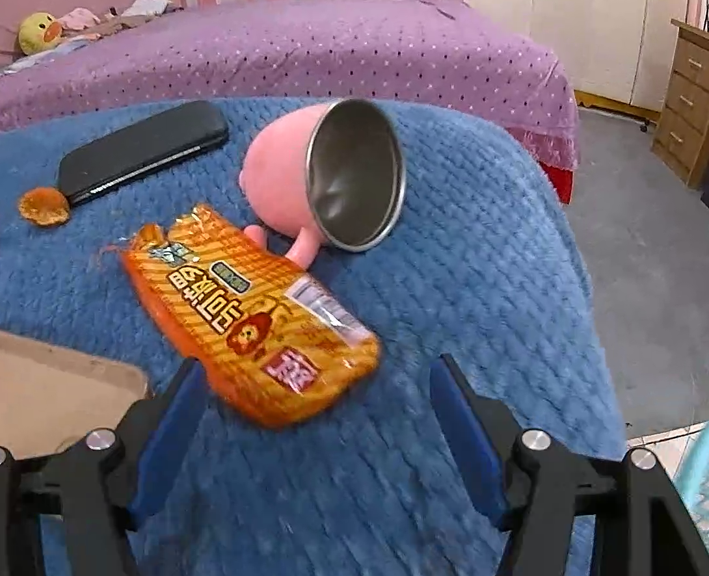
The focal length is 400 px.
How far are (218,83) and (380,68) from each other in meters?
0.38

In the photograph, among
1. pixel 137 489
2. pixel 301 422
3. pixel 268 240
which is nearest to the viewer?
pixel 137 489

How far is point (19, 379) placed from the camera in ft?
0.47

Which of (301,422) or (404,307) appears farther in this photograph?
(404,307)

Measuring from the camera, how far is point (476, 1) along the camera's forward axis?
66.12 inches

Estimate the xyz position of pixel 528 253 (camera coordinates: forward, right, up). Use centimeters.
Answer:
(21.1, 9.8, 1.8)

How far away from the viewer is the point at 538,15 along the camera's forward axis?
5.529ft

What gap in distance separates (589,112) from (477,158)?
2336mm

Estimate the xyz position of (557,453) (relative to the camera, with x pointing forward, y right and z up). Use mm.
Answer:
(72, 43, -35)

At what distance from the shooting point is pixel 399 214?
224mm

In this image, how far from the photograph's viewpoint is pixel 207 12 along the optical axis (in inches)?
62.67

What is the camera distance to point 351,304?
0.600ft

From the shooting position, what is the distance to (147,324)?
0.18 m

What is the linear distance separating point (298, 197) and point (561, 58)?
2.44 m

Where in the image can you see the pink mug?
[315,179]

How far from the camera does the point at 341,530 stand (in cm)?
11.5

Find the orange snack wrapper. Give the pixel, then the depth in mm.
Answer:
[250,328], 163 mm

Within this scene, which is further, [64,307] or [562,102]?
[562,102]

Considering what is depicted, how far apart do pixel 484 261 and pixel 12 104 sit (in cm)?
142.5
